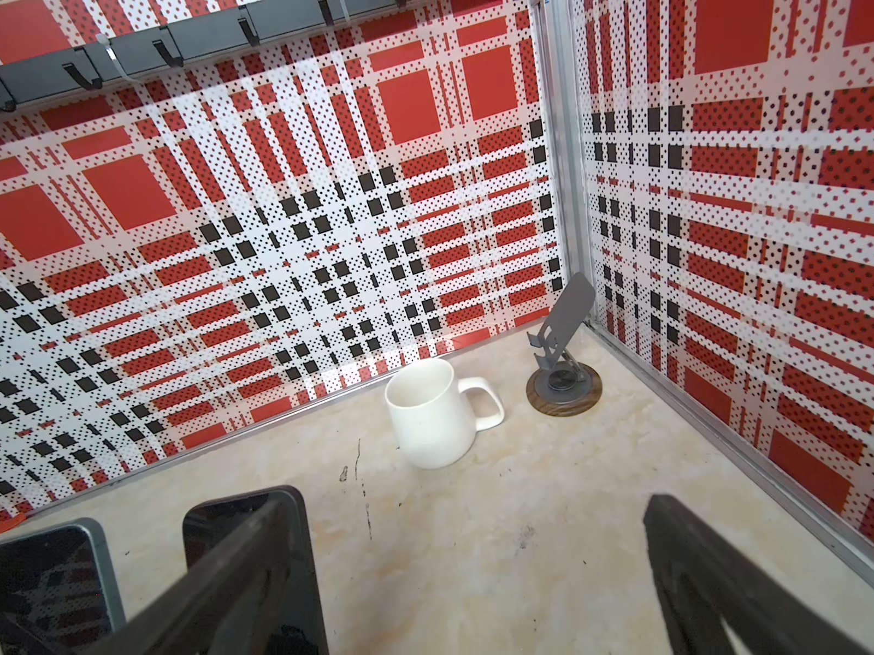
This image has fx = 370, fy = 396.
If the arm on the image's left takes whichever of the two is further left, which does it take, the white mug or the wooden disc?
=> the white mug
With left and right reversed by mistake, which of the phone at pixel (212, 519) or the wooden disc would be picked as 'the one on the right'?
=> the phone
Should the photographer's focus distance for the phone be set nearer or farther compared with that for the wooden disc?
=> nearer
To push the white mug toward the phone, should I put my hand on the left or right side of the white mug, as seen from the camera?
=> right
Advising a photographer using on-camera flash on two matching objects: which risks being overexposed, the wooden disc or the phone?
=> the phone
